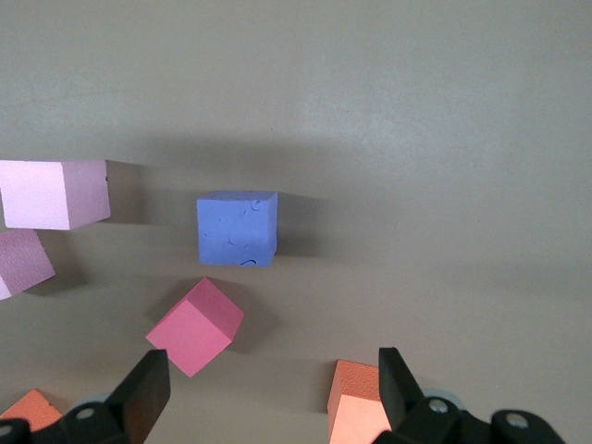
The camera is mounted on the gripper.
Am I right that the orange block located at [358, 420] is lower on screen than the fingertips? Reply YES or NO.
YES.
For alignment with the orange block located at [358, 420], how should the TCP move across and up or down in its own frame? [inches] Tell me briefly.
It's 2.8 in to the right and 5.9 in down.
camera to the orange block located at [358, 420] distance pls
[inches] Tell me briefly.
Maybe 13.5 in.
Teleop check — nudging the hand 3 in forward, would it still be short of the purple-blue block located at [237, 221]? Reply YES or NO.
YES
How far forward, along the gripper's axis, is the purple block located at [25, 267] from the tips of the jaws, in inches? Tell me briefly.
It's 7.7 in.
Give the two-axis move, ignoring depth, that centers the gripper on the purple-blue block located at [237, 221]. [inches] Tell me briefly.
That's 1.6 in to the left and 1.8 in up.
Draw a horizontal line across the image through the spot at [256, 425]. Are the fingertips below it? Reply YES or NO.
NO.
